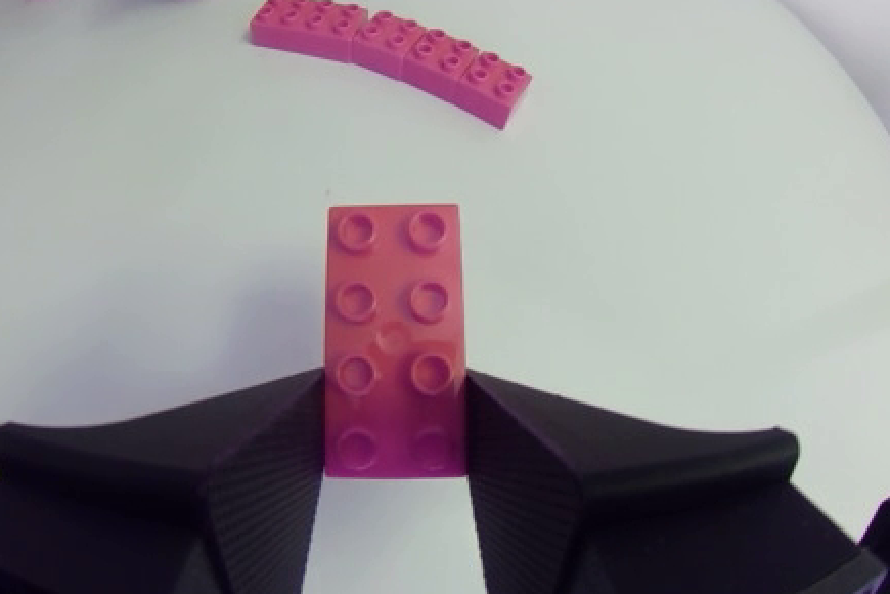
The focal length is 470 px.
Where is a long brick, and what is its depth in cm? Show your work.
Position in the image: (397, 338)
Edge pixels: (394, 205), (394, 478)
Apparent span = 478 - 205 = 273 px
Actual span ~ 6.6 cm
Depth = focal length * actual span / apparent span = 470 * 6.6 / 273 = 11.4 cm
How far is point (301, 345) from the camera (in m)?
0.187
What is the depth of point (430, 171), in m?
0.225
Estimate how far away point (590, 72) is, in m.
0.267
